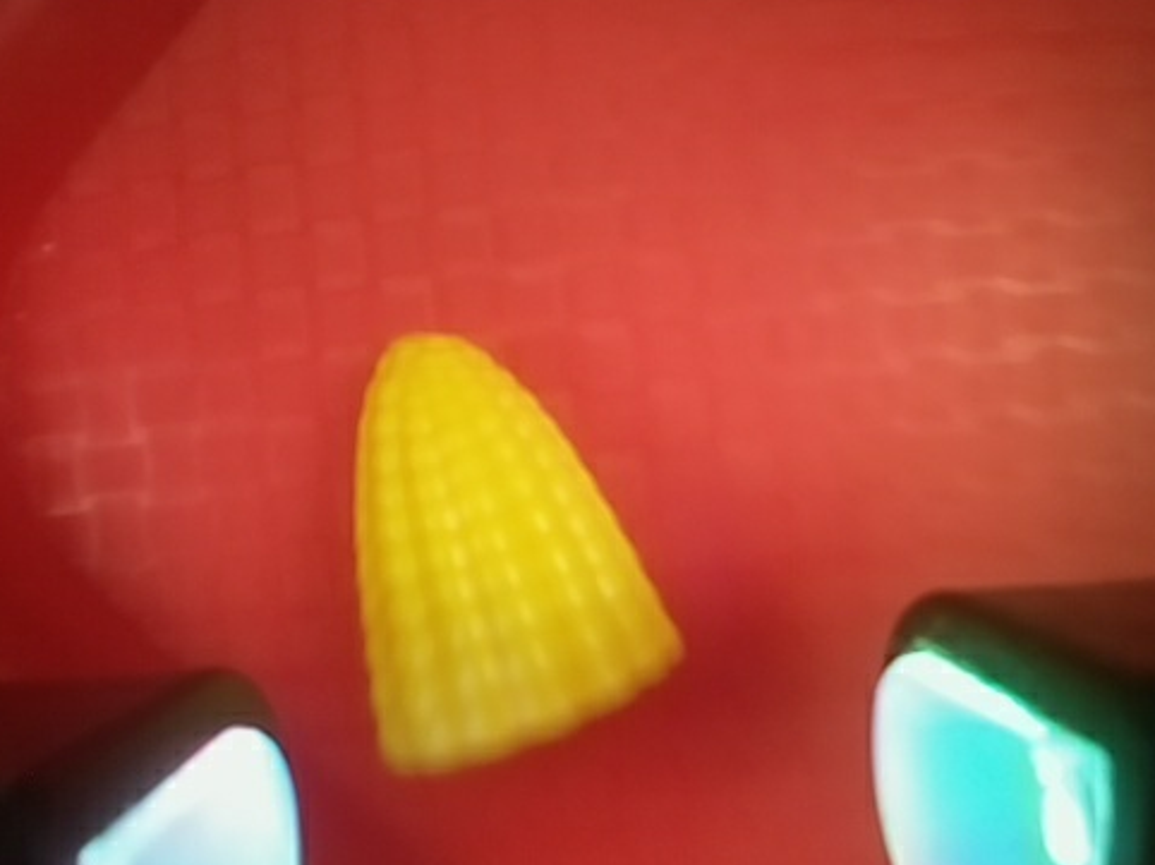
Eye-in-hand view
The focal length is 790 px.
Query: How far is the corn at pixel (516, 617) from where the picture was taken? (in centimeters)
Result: The corn at pixel (516, 617) appears at a camera distance of 7.3 centimeters.
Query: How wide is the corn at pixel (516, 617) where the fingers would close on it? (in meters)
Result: The physical width of the corn at pixel (516, 617) comes out to 0.026 meters.
